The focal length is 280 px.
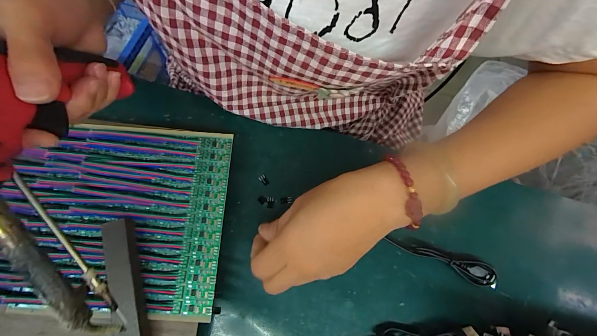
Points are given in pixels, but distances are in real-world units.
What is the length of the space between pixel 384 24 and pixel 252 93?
0.142 meters

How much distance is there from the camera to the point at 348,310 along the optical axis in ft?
0.869

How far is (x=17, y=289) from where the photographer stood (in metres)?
0.226

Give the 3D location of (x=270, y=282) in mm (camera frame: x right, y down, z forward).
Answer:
(-22, 93, 225)

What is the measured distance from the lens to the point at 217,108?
1.016ft

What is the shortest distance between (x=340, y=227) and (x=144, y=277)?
170 millimetres

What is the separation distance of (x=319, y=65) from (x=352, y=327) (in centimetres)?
23.7

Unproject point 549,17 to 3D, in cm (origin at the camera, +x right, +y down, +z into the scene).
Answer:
(17.0, -10.2, 18.7)

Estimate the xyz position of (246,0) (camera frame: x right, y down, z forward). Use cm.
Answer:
(-3.1, -10.1, 16.8)

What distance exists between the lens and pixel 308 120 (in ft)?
0.964

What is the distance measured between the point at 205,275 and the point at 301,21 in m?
0.211

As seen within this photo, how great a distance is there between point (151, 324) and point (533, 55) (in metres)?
0.375

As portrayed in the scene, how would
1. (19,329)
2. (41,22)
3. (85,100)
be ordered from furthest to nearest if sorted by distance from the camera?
(19,329) > (85,100) > (41,22)

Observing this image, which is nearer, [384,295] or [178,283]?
[178,283]

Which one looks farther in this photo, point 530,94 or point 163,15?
point 530,94

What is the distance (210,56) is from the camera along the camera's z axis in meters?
0.228

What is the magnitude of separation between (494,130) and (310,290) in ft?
0.714

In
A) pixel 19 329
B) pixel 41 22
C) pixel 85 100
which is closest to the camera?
pixel 41 22

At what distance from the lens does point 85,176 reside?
24.7 cm

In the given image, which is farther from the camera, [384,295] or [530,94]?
[384,295]

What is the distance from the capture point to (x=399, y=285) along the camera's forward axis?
0.896 ft

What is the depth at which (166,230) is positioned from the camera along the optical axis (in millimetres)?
246

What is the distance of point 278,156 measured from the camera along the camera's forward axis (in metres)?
0.299
